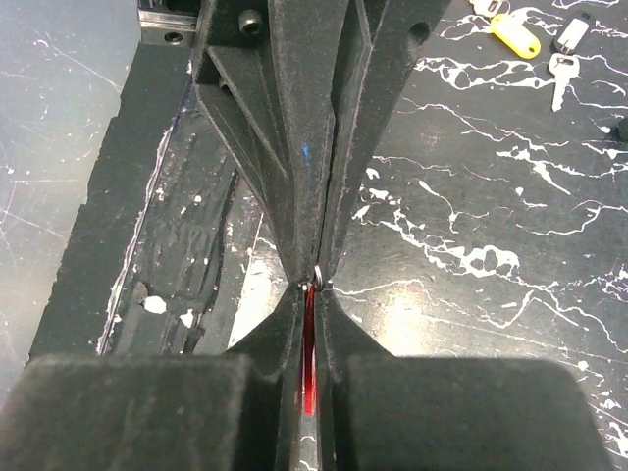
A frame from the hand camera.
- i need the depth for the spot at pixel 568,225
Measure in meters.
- Roughly 0.297 meters
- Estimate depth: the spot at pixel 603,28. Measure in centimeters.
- Roughly 32.8 centimeters
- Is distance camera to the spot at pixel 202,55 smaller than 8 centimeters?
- No
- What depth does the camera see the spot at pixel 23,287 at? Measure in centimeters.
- Roughly 30.7 centimeters
